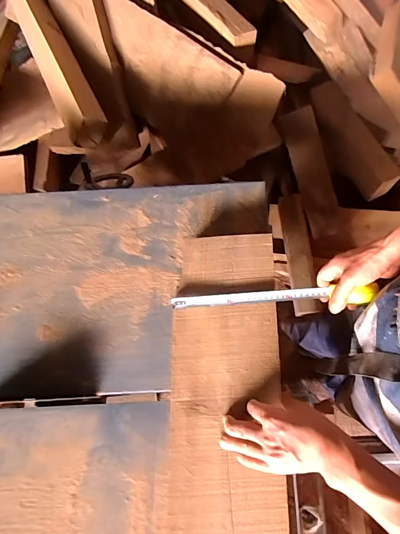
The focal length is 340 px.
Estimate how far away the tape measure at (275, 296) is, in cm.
55.5
